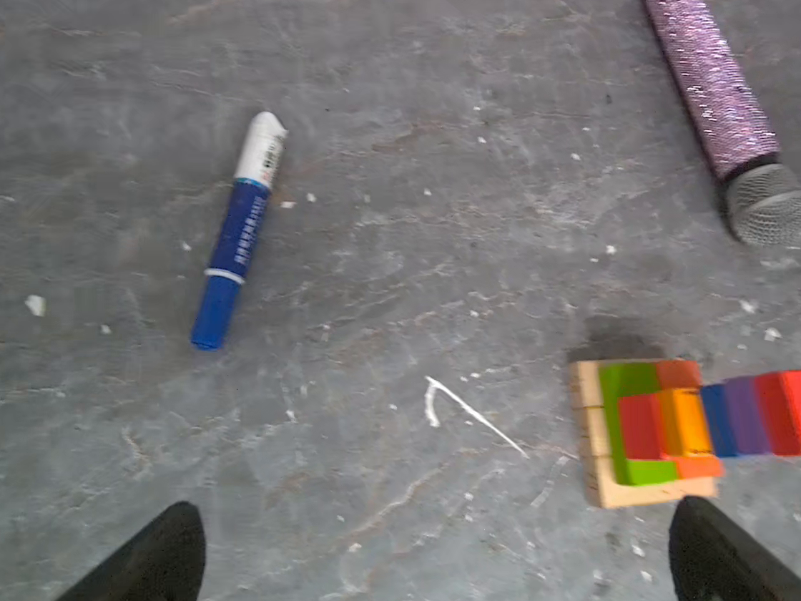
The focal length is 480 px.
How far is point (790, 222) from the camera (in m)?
0.332
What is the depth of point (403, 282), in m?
0.289
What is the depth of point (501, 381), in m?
0.284
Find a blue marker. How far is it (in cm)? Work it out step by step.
Position in the image: (241, 234)
Opposite edges: (203, 350), (273, 114)
Size in the image = √((273 - 203)² + (350 - 114)²) = 246 px
Real size ≈ 12.9 cm
Distance = focal length · real size / size in the image = 480 · 12.9 / 246 = 25.2 cm
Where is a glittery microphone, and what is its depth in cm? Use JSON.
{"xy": [713, 76], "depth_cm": 36.6}
